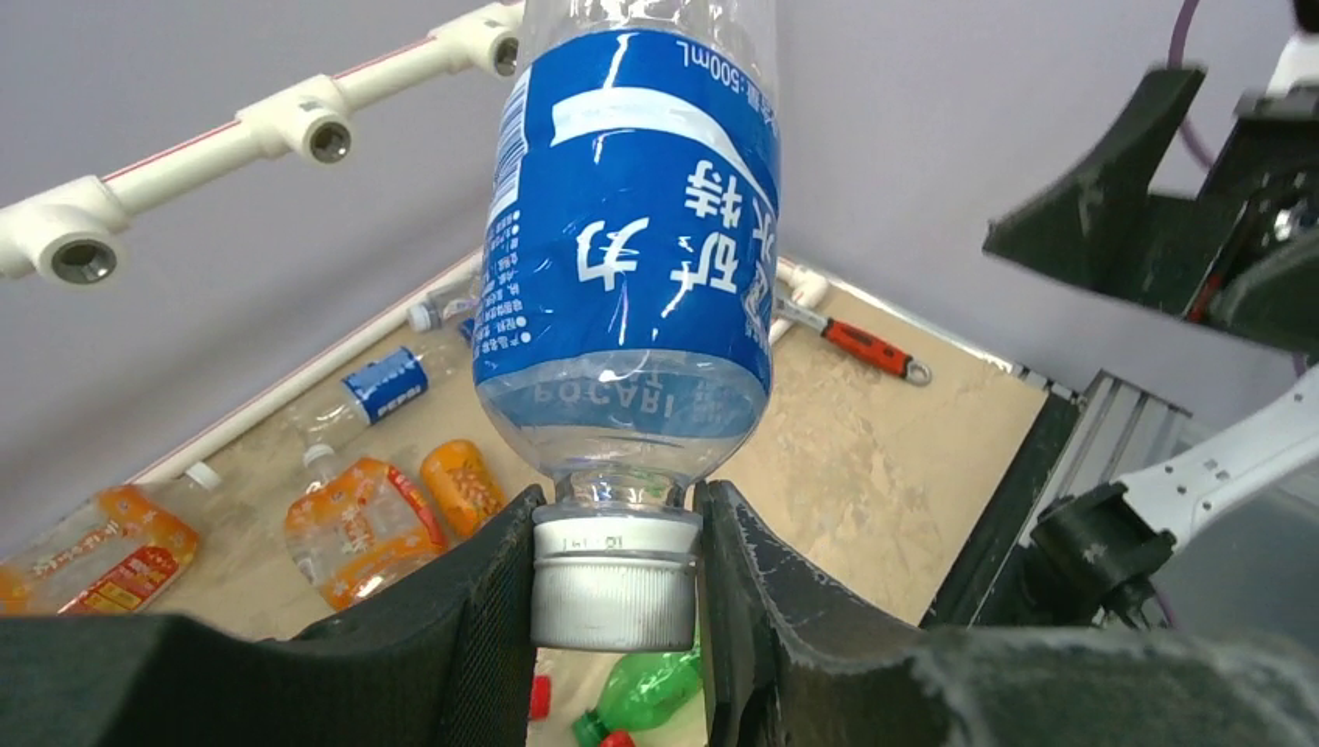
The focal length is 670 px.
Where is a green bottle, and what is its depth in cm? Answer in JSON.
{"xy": [652, 683], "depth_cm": 53.1}
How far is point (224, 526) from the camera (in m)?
0.674
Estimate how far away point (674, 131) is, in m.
0.126
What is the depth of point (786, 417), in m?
0.751
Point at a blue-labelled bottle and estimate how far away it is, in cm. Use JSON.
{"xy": [619, 343], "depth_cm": 11.6}
